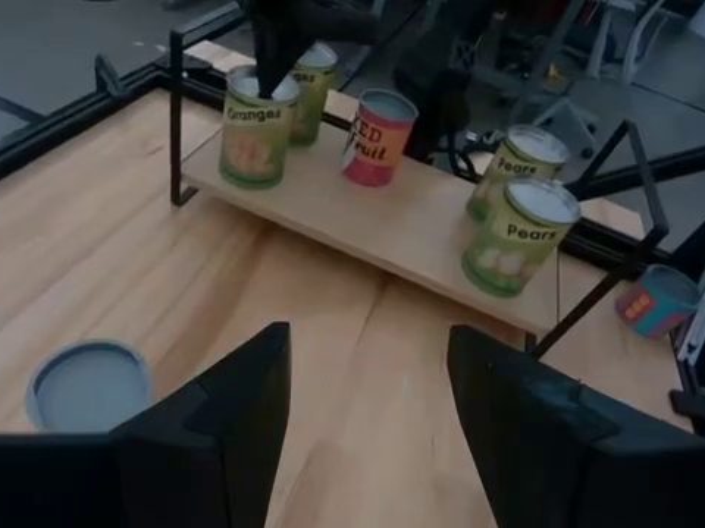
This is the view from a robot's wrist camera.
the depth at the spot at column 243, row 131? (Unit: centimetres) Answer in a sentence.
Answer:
The distance between the lens and the spot at column 243, row 131 is 44.0 centimetres.
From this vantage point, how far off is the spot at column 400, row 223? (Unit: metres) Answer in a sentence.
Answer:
The spot at column 400, row 223 has a depth from the camera of 0.505 metres.
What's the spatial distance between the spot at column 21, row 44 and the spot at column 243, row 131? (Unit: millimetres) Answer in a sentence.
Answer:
The spot at column 21, row 44 and the spot at column 243, row 131 sit about 2661 millimetres from each other.
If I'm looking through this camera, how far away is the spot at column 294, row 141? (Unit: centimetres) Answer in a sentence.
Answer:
Seen from the camera, the spot at column 294, row 141 lies at a depth of 55.3 centimetres.
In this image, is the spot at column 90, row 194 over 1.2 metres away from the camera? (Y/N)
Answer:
N
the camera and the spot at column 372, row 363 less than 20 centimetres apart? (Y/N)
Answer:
N
